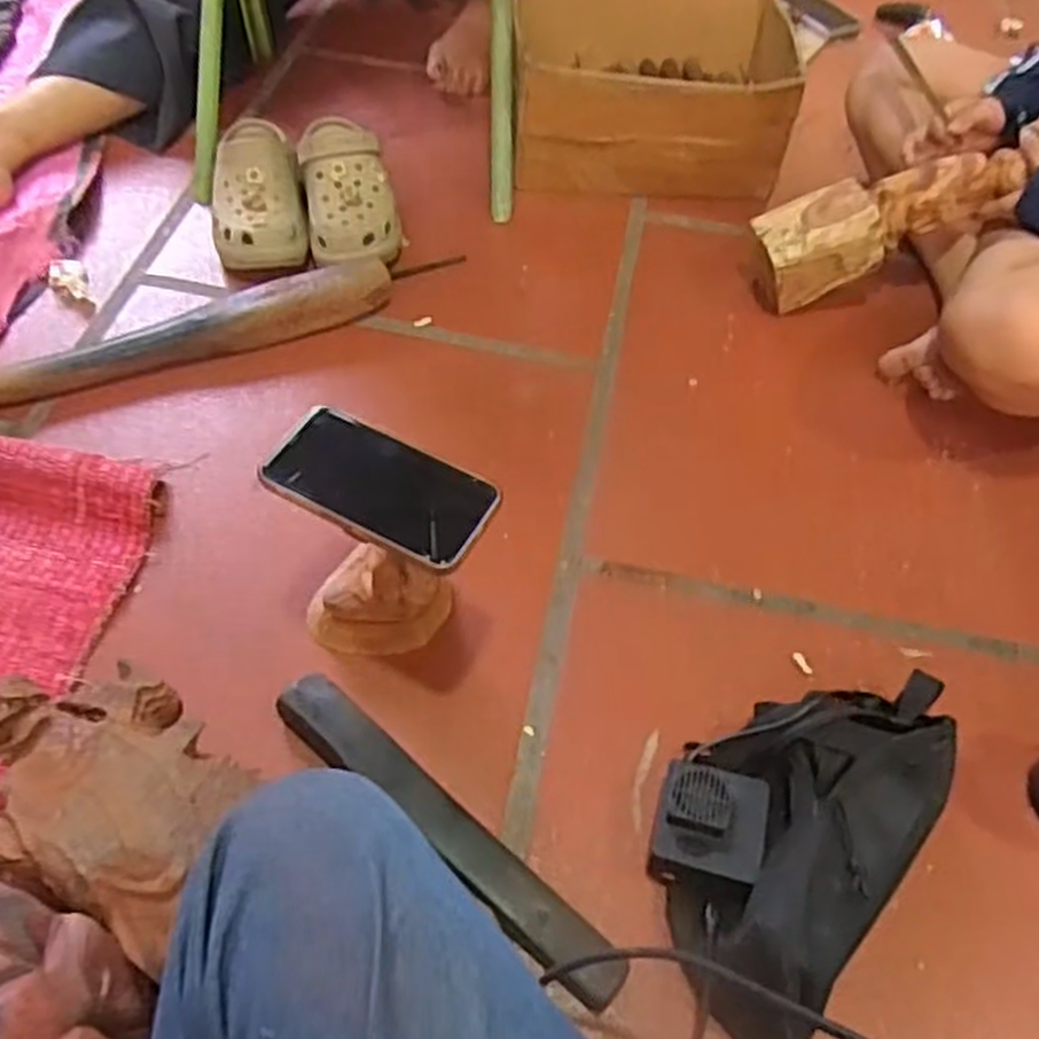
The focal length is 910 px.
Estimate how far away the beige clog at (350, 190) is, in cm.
100.9
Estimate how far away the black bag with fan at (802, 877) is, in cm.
62.6
